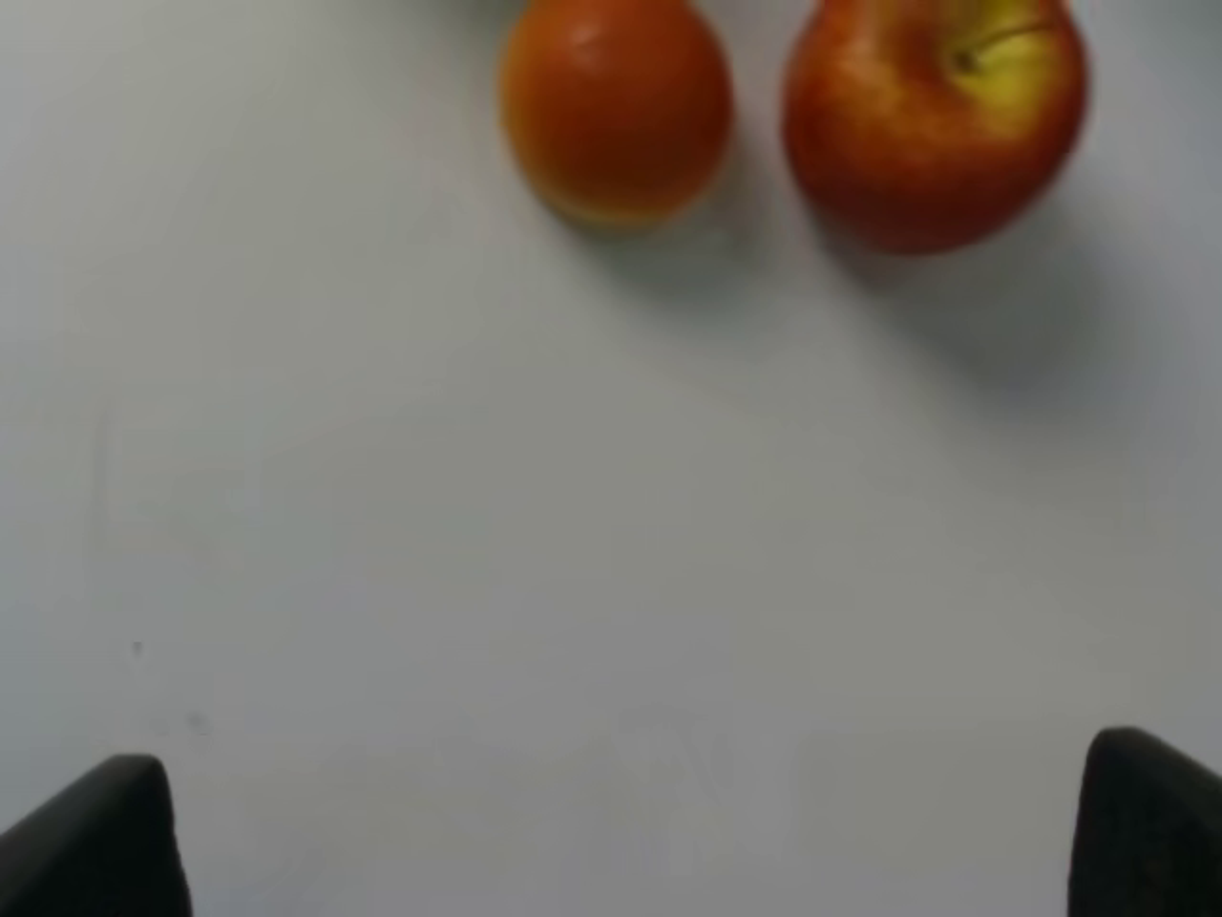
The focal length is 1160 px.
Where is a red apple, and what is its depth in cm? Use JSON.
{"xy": [934, 113], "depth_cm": 29.3}
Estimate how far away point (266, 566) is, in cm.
33.6
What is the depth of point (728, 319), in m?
0.35
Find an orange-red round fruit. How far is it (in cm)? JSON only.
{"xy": [615, 100], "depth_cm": 29.2}
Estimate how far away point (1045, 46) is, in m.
0.29
